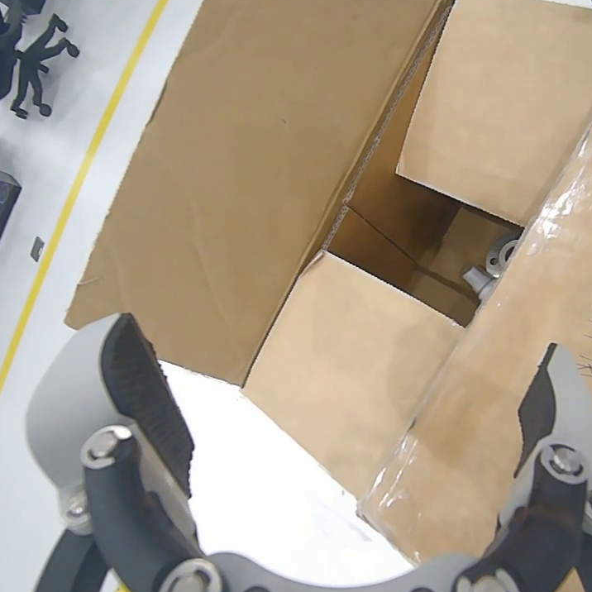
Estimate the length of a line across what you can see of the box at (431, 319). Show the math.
Real size ≈ 29.6 cm
Endpoints: (351, 491), (577, 8)
Size in the image = √((577 − 351)² + (491 − 8)²) = 533 px
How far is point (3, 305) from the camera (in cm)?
221.4
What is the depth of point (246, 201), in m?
0.26
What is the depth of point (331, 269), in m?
0.26
